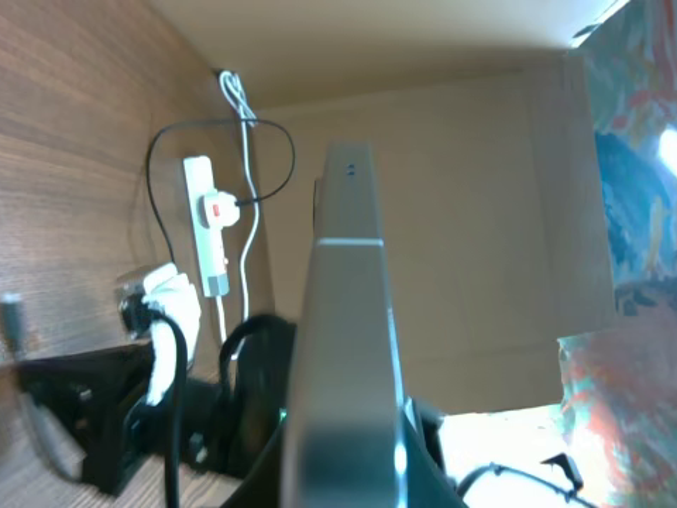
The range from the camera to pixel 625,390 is 95.2 inches.
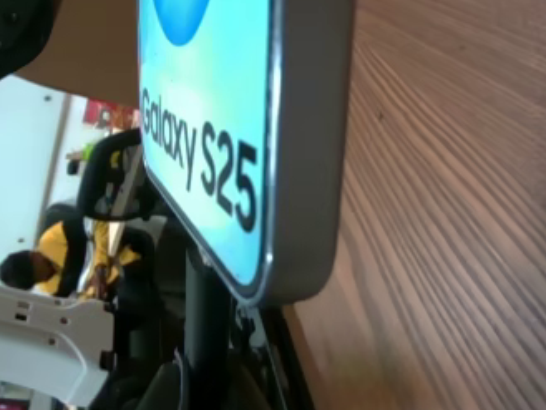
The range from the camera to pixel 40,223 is 99.6 inches.
